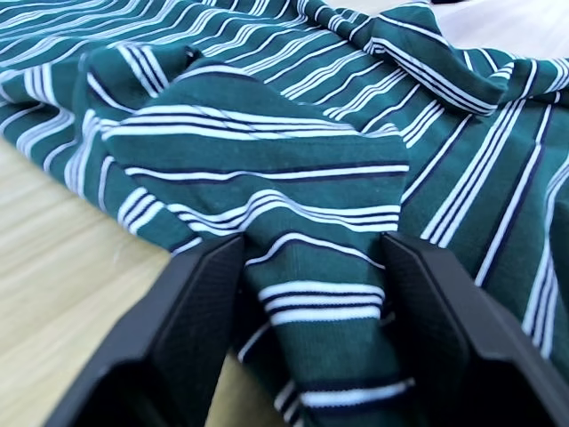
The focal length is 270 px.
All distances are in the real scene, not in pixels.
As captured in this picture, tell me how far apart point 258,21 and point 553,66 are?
20.5 cm

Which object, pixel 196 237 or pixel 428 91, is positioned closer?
pixel 196 237

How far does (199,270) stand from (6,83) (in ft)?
0.51

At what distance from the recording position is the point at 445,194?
0.12m

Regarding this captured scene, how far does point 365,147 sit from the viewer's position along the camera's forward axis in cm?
12.1

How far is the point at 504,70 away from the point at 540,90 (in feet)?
0.09

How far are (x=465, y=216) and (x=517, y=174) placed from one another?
0.126 ft

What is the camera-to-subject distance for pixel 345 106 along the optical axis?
0.16m

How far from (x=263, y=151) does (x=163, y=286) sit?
0.07 meters

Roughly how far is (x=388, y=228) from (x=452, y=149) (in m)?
0.07

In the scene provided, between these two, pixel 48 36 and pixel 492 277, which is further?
pixel 48 36

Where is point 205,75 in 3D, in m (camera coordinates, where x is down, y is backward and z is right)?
(-0.067, -0.117, -0.036)

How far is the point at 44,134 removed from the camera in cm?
12.6

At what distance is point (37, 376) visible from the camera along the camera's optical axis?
8.8 centimetres

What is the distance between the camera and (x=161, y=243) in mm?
101

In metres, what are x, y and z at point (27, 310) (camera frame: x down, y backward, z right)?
(0.029, -0.097, -0.095)

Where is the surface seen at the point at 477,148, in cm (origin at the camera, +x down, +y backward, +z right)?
(-4.2, -13.7, 9.7)

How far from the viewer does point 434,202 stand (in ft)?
0.39

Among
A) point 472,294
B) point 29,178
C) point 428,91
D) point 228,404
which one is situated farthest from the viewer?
point 428,91

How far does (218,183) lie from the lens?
108 mm

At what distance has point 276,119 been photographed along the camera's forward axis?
0.389ft

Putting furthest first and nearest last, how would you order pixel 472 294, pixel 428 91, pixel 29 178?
pixel 428 91, pixel 29 178, pixel 472 294

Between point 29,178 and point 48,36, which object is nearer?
point 29,178
